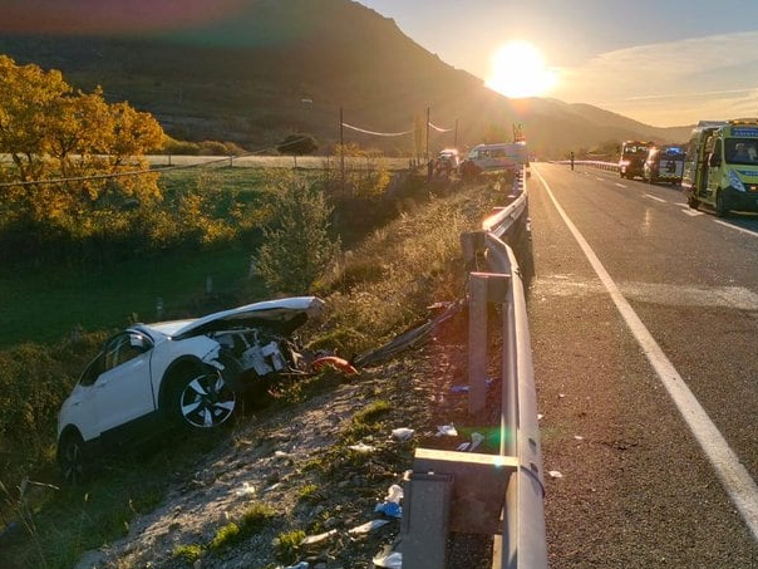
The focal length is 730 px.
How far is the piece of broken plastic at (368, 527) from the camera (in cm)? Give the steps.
Opposite edges: (350, 534), (387, 520)
Physical size ≈ 21.0 cm
Size in the image = √((387 - 350)² + (534 - 520)²) = 40 px
Distance = focal length · physical size / size in the image = 730 · 21.0 / 40 = 383.2 cm
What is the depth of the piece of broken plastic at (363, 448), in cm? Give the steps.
Opposite edges: (348, 446), (375, 450)
Physical size ≈ 18.7 cm
Size in the image = √((375 - 348)² + (450 - 446)²) = 27 px
Distance = focal length · physical size / size in the image = 730 · 18.7 / 27 = 505.6 cm
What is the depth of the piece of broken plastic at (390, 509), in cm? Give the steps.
Opposite edges: (375, 507), (402, 511)
Physical size ≈ 14.8 cm
Size in the image = √((402 - 375)² + (511 - 507)²) = 27 px
Distance = focal length · physical size / size in the image = 730 · 14.8 / 27 = 400.1 cm
